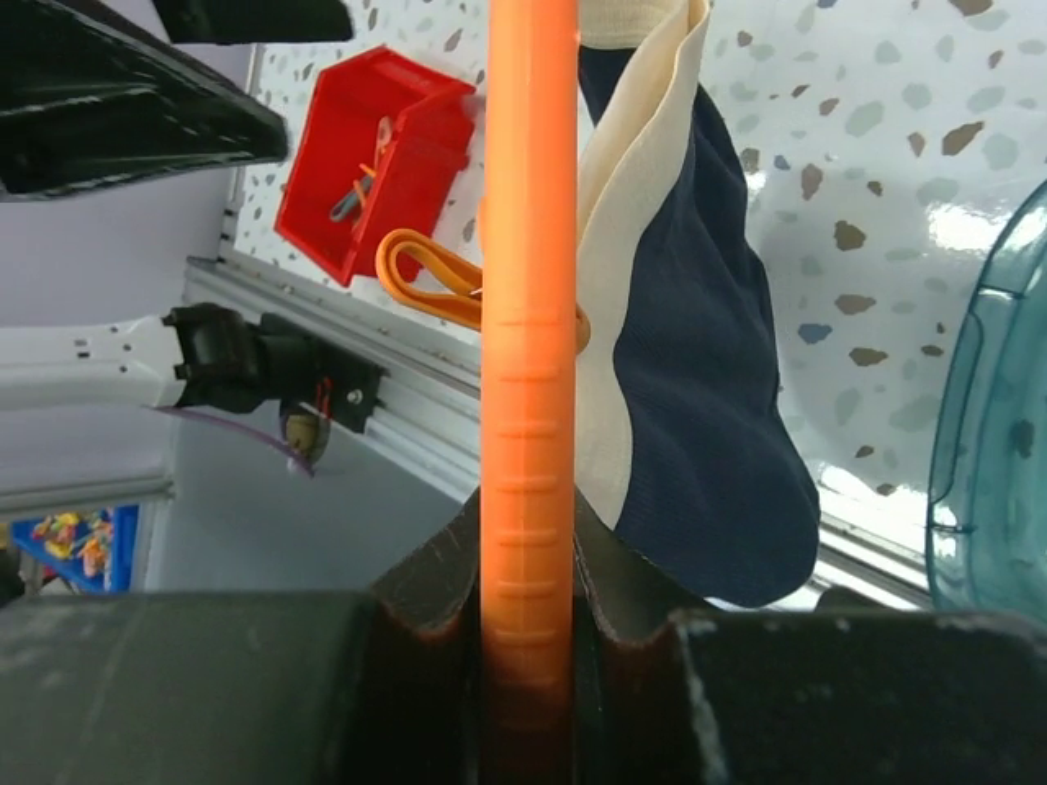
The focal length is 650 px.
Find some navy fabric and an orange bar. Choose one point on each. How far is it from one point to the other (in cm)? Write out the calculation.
Navy fabric: pixel (732, 450), depth ≈ 23.0 cm
Orange bar: pixel (532, 69), depth ≈ 7.1 cm
Gap across the image ≈ 8.9 cm
Depth gap = 23.0 − 7.1 = 15.9 cm
Total distance = √(gap across the image² + depth gap²) = √(8.9² + 15.9²) = 18.2 cm
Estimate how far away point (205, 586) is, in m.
0.813
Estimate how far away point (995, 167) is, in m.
0.323
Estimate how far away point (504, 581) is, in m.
0.074
